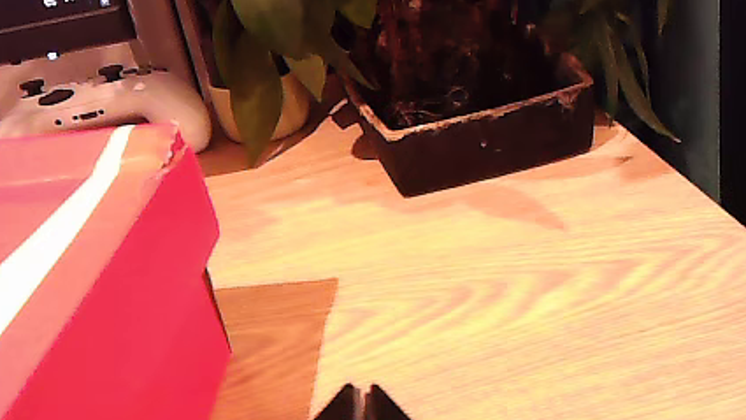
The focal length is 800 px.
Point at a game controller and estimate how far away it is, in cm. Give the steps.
Position in the image: (130, 95)
Endpoints: (22, 100), (208, 111)
Size in pixels = sqrt((208 - 22)^2 + (111 - 100)^2) = 186 px
True size ≈ 13.5 cm
Depth = focal length * true size / size in pixels = 800 * 13.5 / 186 = 58.1 cm
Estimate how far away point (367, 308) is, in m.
0.37
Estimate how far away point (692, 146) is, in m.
0.58
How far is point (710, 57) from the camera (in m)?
0.55
